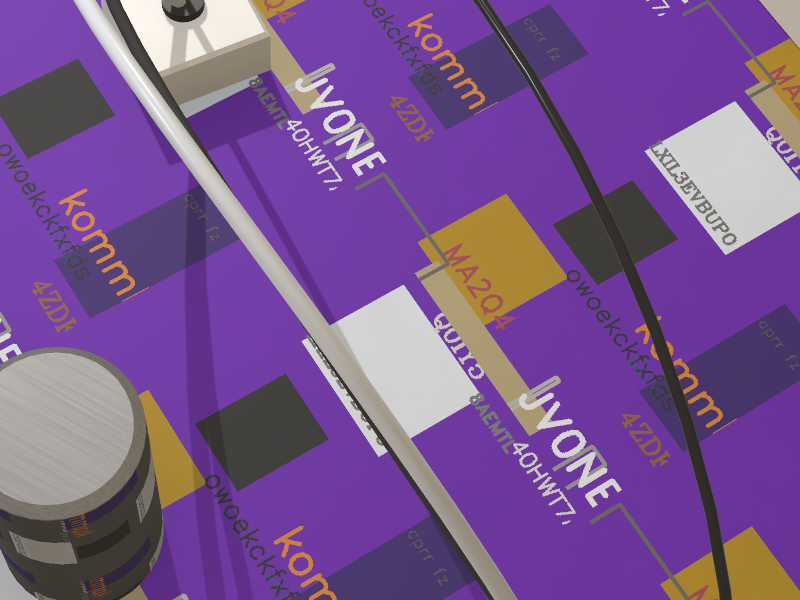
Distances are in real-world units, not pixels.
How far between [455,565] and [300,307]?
10.69 inches

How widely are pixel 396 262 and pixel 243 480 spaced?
0.403 ft

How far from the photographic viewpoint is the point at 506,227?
0.842 metres

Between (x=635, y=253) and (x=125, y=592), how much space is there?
0.273 metres

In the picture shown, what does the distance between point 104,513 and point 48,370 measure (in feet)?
0.181

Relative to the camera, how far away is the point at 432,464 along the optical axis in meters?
0.791

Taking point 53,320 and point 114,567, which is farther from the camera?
point 53,320

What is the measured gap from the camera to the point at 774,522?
789 mm

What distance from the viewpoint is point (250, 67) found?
0.858 m

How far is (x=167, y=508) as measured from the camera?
0.776 m

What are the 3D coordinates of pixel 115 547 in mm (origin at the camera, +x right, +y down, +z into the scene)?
(-107, 93, 699)

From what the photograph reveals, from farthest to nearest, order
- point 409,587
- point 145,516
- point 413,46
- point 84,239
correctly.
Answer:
point 413,46, point 84,239, point 409,587, point 145,516

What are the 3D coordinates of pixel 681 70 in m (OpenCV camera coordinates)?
(0.134, -0.109, 0.884)

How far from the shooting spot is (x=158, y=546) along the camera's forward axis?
75.5 cm

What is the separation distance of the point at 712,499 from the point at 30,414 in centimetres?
25.5

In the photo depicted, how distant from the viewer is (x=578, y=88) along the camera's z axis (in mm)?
876

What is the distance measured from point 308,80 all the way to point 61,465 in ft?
0.919

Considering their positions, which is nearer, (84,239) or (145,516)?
(145,516)

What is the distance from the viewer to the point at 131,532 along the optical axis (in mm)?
700

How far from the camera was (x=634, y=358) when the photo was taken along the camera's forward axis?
2.684ft

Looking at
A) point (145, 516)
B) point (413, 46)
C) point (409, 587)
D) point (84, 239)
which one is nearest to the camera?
point (145, 516)

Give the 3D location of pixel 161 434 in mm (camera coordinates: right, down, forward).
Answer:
(-101, 57, 790)
